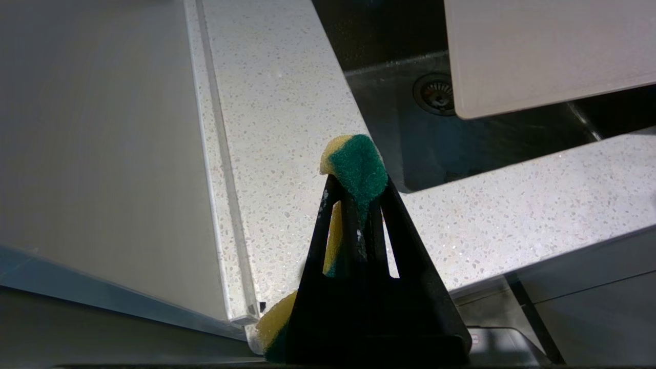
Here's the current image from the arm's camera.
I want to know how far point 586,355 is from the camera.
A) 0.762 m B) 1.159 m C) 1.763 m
A
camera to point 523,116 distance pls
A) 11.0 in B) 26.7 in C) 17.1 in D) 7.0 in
B
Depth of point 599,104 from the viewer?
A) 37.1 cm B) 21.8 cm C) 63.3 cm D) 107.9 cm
C
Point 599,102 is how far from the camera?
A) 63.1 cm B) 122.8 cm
A
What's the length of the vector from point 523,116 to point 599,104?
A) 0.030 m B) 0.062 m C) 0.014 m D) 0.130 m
D
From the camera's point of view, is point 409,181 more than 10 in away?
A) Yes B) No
A
